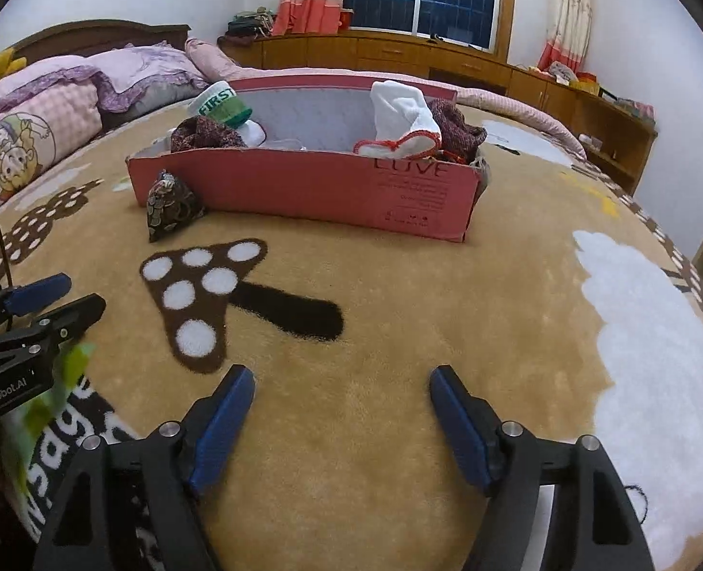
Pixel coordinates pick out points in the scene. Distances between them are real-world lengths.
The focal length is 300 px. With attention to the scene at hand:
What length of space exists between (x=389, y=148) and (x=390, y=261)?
6.4 cm

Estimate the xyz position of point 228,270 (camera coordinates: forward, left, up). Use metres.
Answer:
(0.154, 0.068, 0.008)

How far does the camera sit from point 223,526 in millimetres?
67

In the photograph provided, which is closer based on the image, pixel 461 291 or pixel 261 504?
pixel 261 504

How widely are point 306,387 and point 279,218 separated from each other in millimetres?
122

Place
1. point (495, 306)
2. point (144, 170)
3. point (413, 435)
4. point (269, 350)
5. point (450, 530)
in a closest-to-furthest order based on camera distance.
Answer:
point (450, 530) → point (413, 435) → point (269, 350) → point (495, 306) → point (144, 170)

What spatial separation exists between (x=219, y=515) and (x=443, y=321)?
124mm

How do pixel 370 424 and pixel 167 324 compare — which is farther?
pixel 167 324

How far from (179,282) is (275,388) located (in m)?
0.087

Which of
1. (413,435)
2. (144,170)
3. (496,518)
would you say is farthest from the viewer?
(144,170)

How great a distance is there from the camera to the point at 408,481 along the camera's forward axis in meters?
0.084

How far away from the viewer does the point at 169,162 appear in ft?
0.576

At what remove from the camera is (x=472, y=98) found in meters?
0.786

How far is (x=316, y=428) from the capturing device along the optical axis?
0.098m

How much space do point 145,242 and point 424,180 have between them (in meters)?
0.191

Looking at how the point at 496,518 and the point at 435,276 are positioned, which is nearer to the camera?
the point at 496,518

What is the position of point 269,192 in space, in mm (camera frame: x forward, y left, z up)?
(182, 53, 61)

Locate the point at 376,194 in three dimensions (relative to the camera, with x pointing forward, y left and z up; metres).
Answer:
(0.171, -0.015, 0.054)

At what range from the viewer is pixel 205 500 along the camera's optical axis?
72 millimetres

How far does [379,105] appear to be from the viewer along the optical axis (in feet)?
0.583

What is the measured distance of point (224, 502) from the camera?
73mm

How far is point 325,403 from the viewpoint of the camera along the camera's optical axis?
4.15 inches

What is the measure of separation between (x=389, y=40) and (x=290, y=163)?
222.9 cm
